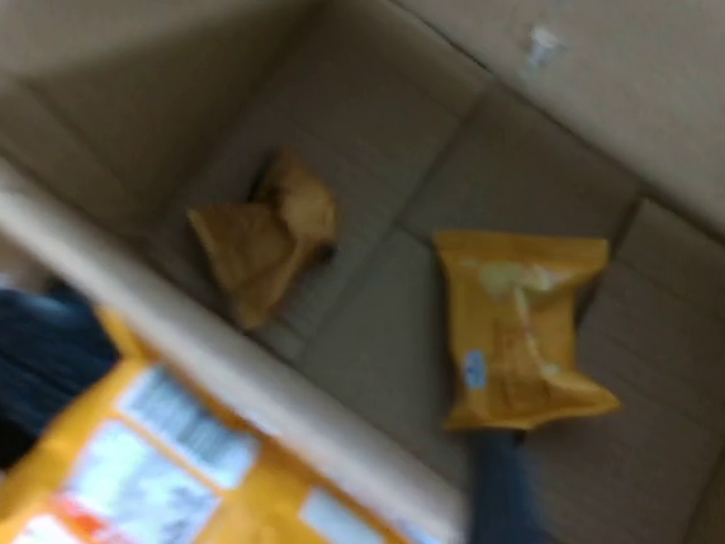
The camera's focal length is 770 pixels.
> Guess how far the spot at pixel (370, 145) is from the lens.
That's 350 millimeters.
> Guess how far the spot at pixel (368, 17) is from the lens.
That's 357 millimeters.
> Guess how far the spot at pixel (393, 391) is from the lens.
That's 332 millimeters.
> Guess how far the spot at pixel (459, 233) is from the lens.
That's 344 millimeters.
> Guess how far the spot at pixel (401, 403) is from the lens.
That's 332 millimeters.
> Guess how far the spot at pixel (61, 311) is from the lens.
That's 338 millimeters.
